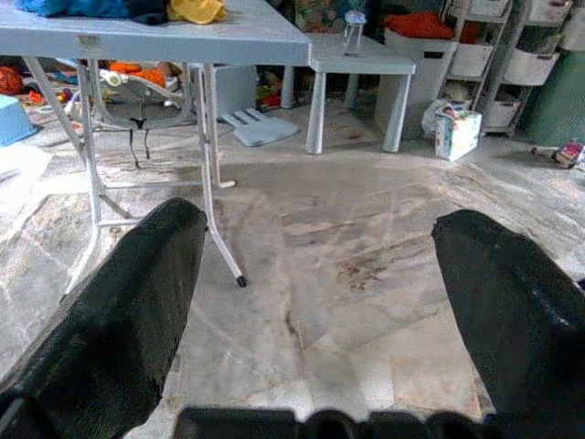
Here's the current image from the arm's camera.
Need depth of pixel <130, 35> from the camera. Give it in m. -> around 0.616 metres
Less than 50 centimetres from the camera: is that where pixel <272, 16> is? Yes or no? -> no
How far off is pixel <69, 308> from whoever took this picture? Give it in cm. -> around 6.1 centimetres
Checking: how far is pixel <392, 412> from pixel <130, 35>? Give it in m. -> around 0.711 metres
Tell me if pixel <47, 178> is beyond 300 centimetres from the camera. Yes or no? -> no
